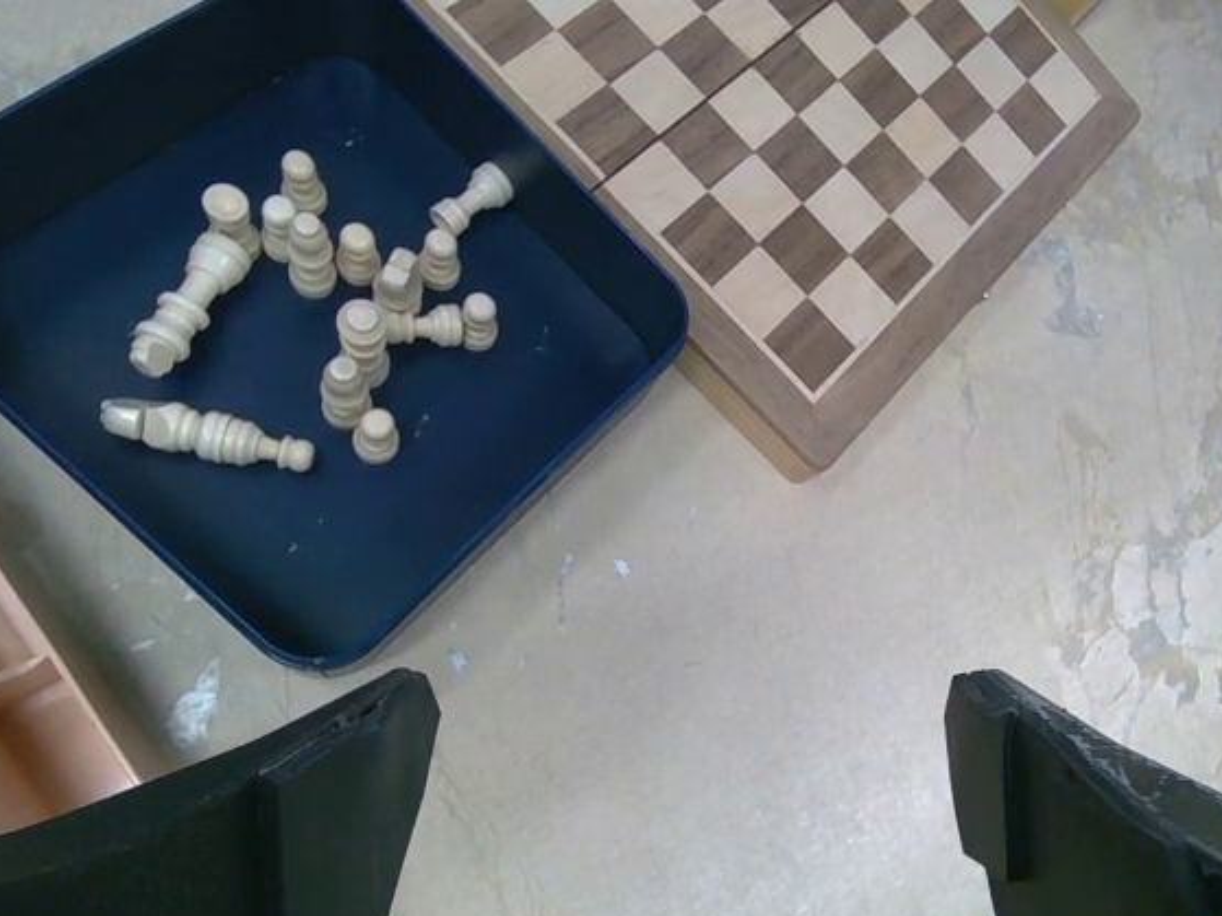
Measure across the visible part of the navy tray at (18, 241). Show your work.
True size: about 19.3 cm
Opposite edges: (73, 472), (470, 75)
Size in pixels = sqrt((470 - 73)^2 + (472 - 75)^2) = 561 px
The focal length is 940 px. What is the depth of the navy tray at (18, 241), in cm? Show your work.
Depth = focal length * true size / size in pixels = 940 * 19.3 / 561 = 32.3 cm
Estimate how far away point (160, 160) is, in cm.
33.4
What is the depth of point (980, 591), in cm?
42.9
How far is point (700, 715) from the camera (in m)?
0.372
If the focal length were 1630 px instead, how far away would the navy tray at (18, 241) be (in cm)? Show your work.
Depth = focal length * true size / size in pixels = 1630 * 19.3 / 561 = 56.1 cm
